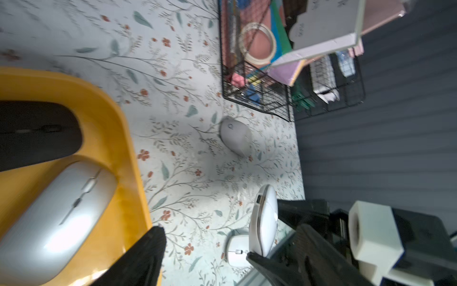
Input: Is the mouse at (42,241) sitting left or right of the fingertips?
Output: left
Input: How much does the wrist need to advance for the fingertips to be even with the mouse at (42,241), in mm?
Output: ~29 mm
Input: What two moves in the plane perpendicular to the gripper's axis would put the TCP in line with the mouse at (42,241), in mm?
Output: 167 mm to the left, 51 mm down
